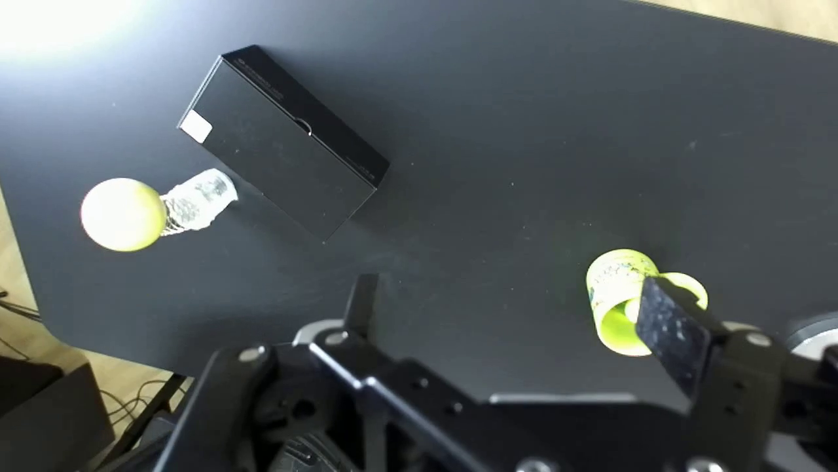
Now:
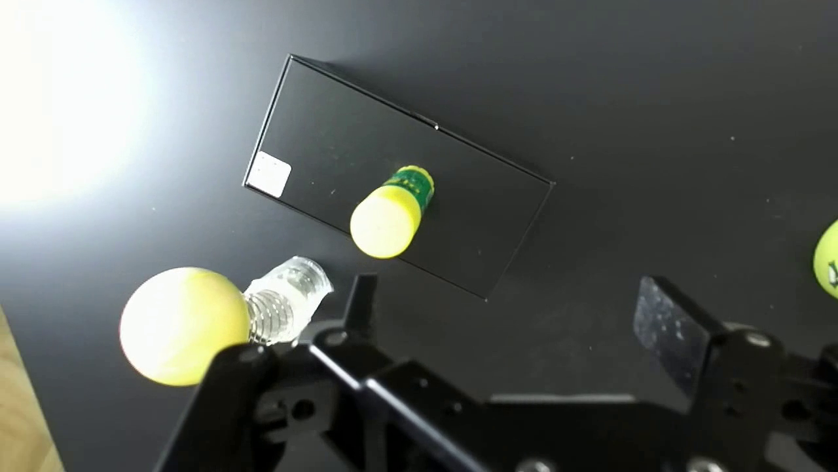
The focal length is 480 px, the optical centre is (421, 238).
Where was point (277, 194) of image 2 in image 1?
[200, 141]
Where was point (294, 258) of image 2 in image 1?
[210, 171]
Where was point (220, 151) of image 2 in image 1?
[169, 81]
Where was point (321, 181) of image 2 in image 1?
[230, 142]
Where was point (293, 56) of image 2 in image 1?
[224, 58]
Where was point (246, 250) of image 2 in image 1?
[179, 154]
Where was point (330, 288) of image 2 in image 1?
[235, 197]
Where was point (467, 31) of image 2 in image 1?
[358, 58]
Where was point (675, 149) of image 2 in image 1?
[477, 178]
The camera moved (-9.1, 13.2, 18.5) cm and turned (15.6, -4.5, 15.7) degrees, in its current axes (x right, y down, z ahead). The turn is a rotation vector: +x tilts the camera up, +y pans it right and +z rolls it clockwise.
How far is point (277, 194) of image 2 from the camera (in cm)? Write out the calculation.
In image 1: (200, 141)
Lens distortion: small
With the camera's turn undone = (200, 141) rotated by (-15.6, 4.5, -15.7) degrees = (244, 329)
Parallax in y = 329 - 194 = 135 px
Pixels from centre = 329 - 238 = 91 px
Depth = (focal length * move down - pixels from centre * move ahead) / parallax = (480 * 13.2 - 91 * 18.5) / 135 = (6336 - 1683.5) / 135 = 4652.5 / 135 = 34.5 cm
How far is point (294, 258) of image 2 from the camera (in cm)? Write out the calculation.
In image 1: (210, 171)
Lens distortion: small
With the camera's turn undone = (210, 171) rotated by (-15.6, 4.5, -15.7) degrees = (258, 355)
Parallax in y = 355 - 258 = 97 px
Pixels from centre = 355 - 238 = 117 px
Depth = (focal length * move down - pixels from centre * move ahead) / parallax = (480 * 13.2 - 117 * 18.5) / 97 = (6336 - 2164.5) / 97 = 4171.5 / 97 = 43.0 cm
